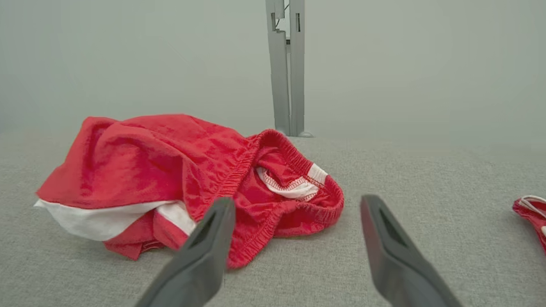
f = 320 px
3D dist the spot at (218, 141) to the spot at (175, 23) (cm):
51
depth of the spot at (218, 141) (cm):
33
distance between the spot at (283, 131) and the spot at (295, 275) (cm):
58
which nearer the spot at (283, 131) vs the spot at (295, 275):
spot at (295, 275)
the spot at (32, 196) to the spot at (484, 64) dist (cm):
77
front-most of the spot at (32, 196), the spot at (484, 64):
spot at (32, 196)
